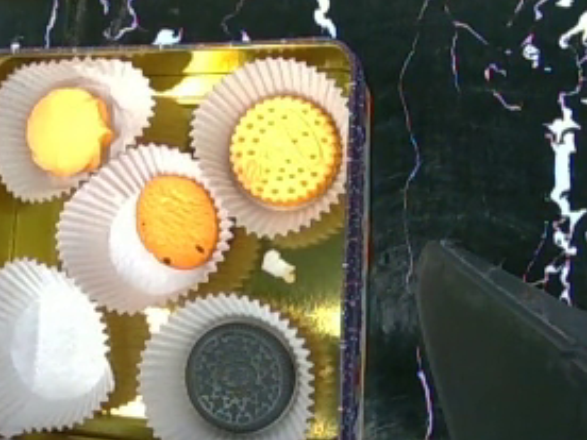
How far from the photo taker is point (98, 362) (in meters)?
0.350

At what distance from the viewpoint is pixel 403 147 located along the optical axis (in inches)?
14.61

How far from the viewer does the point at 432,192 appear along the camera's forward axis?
0.367 m

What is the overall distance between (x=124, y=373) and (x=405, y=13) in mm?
203

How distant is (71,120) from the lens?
37.7 cm

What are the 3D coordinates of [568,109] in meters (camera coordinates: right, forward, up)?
(0.113, 0.360, 0.047)

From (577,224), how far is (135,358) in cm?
19.4

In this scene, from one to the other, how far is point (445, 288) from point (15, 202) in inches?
11.10

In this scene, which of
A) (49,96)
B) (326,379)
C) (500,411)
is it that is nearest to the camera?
(500,411)

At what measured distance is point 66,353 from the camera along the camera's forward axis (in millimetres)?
352

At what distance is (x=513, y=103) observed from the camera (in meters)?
0.365

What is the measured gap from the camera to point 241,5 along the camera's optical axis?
393mm

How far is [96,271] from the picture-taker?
0.365 m

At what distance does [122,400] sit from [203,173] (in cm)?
10.6

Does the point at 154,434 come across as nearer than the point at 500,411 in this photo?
No

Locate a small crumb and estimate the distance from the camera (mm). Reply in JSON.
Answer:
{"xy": [279, 266], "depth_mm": 368}

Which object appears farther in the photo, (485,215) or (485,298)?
(485,215)

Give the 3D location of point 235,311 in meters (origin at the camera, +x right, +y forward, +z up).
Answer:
(-0.025, 0.357, -0.038)

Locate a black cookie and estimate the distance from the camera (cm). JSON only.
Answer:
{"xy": [237, 373], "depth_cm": 35.4}

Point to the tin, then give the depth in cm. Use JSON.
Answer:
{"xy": [349, 254], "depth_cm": 31.7}
